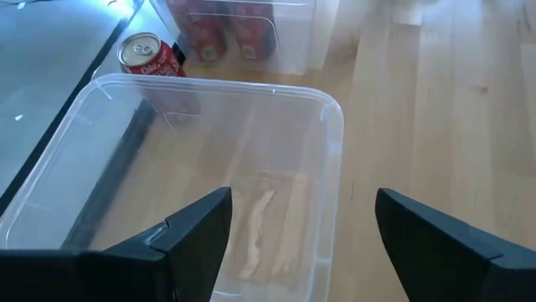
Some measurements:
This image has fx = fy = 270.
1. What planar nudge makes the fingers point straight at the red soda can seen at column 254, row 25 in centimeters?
3 cm to the left and 9 cm up
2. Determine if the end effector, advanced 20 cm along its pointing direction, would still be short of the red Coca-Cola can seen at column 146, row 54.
Yes
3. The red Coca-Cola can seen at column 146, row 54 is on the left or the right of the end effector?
Left
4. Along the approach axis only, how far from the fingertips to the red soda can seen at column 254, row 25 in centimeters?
30 cm
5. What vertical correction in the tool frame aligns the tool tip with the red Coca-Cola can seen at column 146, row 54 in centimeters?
6 cm up
